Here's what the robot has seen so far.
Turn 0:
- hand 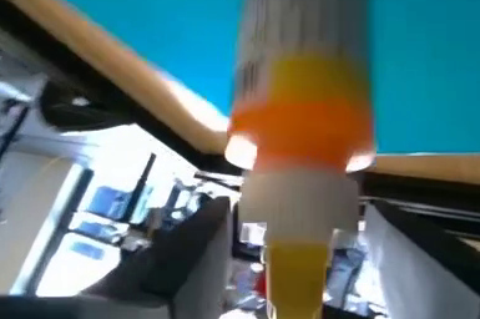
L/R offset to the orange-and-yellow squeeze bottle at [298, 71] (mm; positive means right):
-3
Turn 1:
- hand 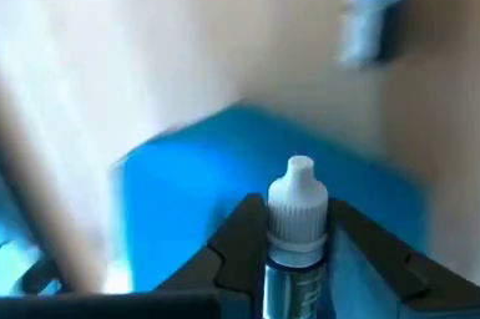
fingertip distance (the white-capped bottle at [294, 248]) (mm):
21
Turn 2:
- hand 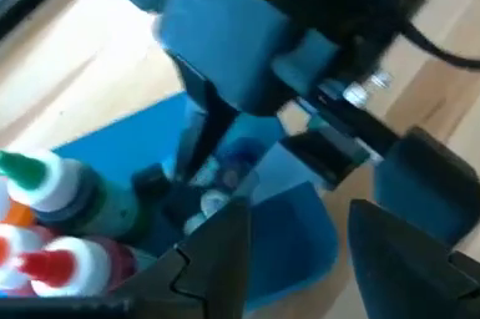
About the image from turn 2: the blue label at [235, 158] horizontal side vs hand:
left
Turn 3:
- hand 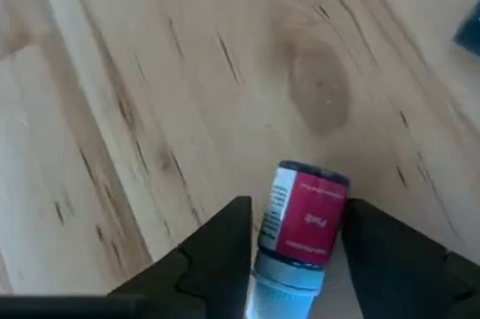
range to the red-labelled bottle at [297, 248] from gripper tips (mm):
21
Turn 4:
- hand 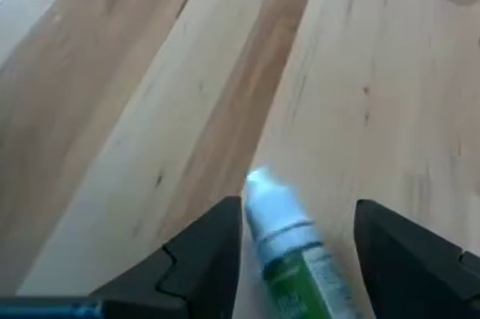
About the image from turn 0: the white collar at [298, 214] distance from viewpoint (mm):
89
